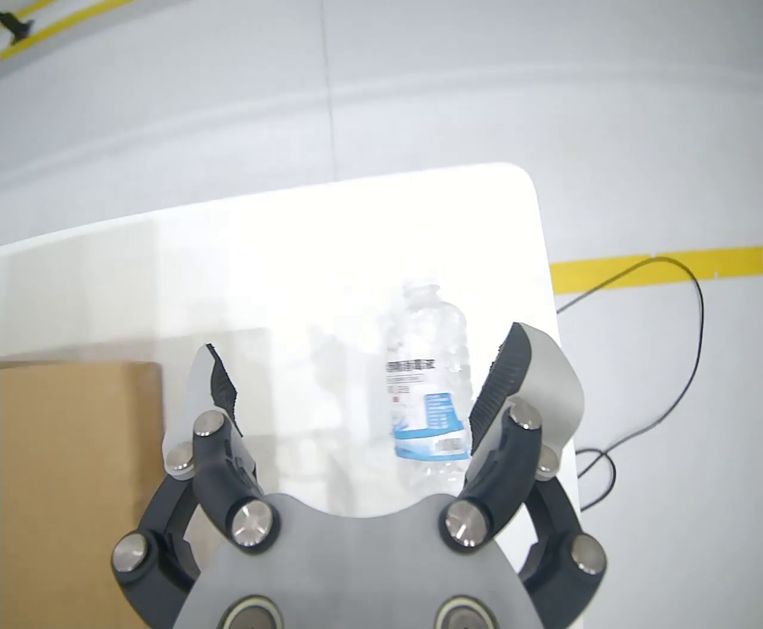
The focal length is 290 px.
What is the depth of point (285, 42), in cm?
100.6
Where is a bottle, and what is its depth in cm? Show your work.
Pixel: (427, 354)
Endpoints: (388, 393), (470, 385)
Size in pixels = √((470 − 388)² + (393 − 385)²) = 82 px
Real size ≈ 6.1 cm
Distance = focal length × real size ÷ size in pixels = 290 × 6.1 ÷ 82 = 21.6 cm
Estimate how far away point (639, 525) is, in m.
0.715
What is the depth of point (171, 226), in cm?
29.2
